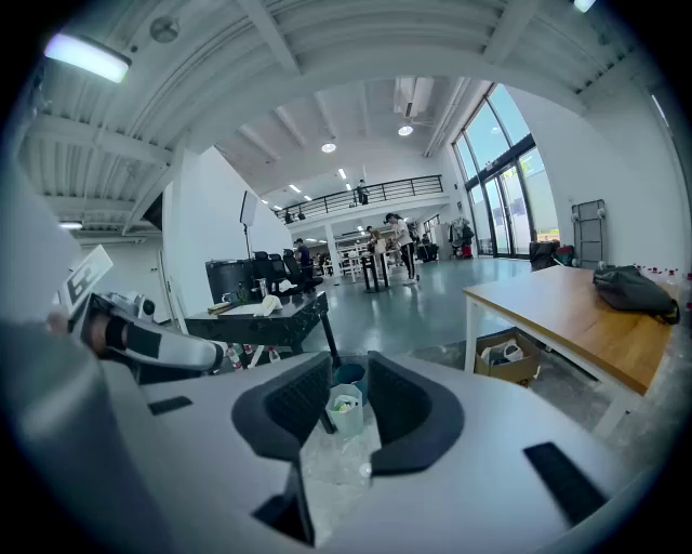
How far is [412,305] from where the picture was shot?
218.4 cm

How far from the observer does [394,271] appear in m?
4.564

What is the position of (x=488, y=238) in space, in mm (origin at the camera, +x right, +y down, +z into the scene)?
(4367, -1064, 4048)

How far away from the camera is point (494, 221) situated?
362.1cm

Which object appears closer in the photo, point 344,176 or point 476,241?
point 476,241

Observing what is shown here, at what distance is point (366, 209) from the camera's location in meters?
6.152

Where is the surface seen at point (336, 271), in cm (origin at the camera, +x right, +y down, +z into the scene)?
(-33.9, -8.0, 602.7)

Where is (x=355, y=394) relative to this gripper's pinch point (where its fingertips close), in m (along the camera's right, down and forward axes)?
(0.065, 0.713, 0.789)

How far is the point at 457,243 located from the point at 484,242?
91.0 cm

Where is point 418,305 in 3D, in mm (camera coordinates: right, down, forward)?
(1014, 451, 2141)

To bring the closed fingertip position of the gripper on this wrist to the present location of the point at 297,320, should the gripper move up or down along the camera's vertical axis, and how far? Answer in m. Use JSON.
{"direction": "down", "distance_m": 0.182}

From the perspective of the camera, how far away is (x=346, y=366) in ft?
3.684

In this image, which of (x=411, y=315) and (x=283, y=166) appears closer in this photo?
(x=411, y=315)

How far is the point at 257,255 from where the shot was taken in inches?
98.29

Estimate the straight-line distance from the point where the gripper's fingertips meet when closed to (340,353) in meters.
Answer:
1.439

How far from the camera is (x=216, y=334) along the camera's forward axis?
0.847 metres

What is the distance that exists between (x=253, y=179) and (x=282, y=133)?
2234 mm

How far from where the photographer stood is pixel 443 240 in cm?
539.1

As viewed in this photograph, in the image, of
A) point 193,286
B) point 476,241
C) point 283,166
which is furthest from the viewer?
point 283,166

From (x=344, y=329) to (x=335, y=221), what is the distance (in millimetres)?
5321

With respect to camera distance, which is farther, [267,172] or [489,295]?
[267,172]

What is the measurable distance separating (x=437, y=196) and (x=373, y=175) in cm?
263.3

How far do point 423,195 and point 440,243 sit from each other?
1.990 meters

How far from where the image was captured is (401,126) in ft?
14.329

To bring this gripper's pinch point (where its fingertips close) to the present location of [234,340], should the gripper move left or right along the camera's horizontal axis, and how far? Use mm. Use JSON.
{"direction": "left", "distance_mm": 649}

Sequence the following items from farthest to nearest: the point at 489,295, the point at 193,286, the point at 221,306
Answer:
1. the point at 193,286
2. the point at 221,306
3. the point at 489,295

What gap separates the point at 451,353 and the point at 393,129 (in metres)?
6.723
